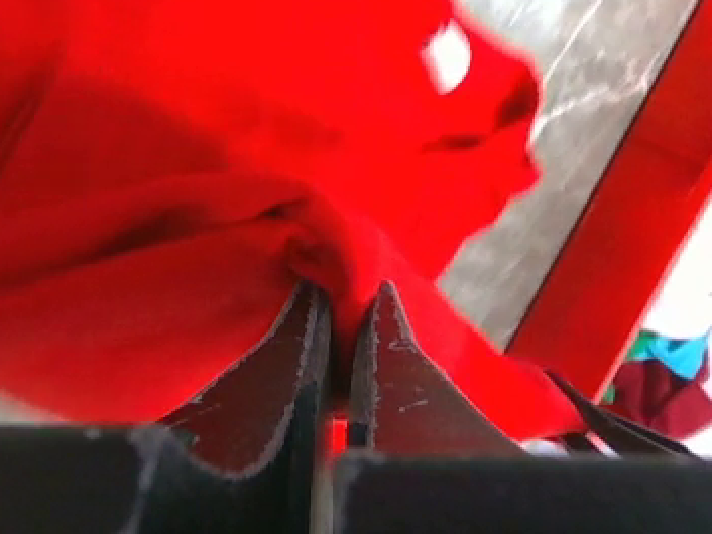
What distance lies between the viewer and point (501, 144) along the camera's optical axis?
39.0 centimetres

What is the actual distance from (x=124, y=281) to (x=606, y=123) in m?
0.40

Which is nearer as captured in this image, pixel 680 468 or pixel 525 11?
pixel 680 468

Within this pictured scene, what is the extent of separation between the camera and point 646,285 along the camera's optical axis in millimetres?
518

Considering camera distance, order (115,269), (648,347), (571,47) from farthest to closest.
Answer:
(648,347), (571,47), (115,269)

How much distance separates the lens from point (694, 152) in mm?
516

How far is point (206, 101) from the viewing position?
25.0 cm

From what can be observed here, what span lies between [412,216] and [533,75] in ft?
0.32

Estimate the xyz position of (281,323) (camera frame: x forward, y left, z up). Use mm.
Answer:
(117, 11, -8)

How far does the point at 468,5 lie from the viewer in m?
0.34

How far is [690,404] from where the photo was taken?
28.86 inches

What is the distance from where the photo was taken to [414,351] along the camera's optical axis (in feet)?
0.35

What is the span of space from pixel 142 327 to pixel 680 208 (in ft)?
1.34

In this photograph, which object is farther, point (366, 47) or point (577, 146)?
point (577, 146)

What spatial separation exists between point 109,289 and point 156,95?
62mm

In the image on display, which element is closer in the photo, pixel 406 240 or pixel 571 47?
pixel 406 240

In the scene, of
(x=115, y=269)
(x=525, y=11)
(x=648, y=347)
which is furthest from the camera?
(x=648, y=347)

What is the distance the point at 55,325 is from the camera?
0.21 meters

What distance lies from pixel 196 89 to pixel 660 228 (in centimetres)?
37.6

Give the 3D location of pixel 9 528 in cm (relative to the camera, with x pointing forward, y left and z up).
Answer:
(3.2, 1.4, -1.0)

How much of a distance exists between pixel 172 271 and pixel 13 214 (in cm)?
4.7

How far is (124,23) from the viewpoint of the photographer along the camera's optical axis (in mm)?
218

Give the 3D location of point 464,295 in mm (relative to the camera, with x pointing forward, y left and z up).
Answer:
(485, -67, -17)
